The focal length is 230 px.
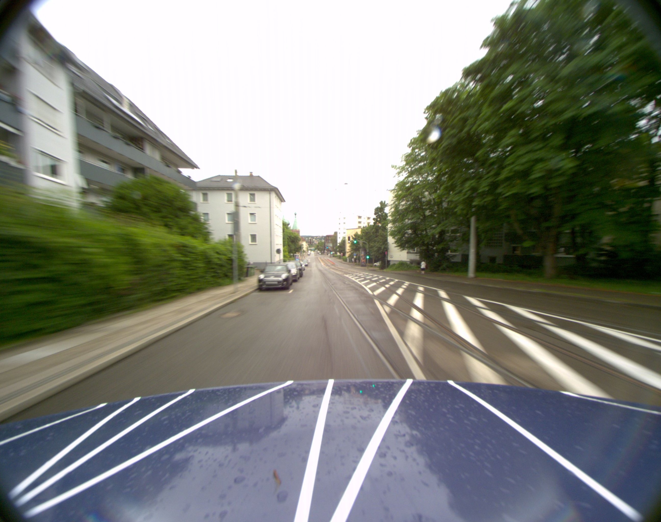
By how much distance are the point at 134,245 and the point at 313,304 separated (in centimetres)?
575

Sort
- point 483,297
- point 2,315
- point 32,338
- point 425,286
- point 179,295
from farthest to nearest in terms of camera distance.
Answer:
point 425,286
point 483,297
point 179,295
point 32,338
point 2,315

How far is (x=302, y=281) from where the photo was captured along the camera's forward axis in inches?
743

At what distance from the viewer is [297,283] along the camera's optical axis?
1682 cm

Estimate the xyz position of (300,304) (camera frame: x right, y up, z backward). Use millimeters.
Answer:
(-1192, -1580, -8897)

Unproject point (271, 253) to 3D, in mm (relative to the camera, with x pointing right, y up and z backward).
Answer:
(-9736, 1567, -37223)

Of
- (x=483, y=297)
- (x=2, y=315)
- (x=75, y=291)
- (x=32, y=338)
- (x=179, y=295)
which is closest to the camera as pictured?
(x=2, y=315)

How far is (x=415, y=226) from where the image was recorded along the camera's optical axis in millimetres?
26517

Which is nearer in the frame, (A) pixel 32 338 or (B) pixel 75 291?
(A) pixel 32 338

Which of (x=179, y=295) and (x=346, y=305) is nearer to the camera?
(x=346, y=305)

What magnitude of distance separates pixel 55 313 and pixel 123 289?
66.0 inches

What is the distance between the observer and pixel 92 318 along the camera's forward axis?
5.83 meters

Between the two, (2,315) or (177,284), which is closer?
(2,315)

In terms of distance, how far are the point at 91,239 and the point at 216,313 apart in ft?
11.5

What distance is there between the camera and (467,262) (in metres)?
25.9

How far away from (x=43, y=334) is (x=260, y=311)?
4.62 metres

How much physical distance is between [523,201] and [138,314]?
2074 centimetres

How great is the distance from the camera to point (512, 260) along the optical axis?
28001mm

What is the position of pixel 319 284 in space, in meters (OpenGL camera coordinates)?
(-0.83, -1.46, -15.93)

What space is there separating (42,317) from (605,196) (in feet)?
69.2

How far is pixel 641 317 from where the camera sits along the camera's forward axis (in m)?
7.08

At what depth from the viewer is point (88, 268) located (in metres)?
5.21

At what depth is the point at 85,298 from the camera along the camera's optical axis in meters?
5.35
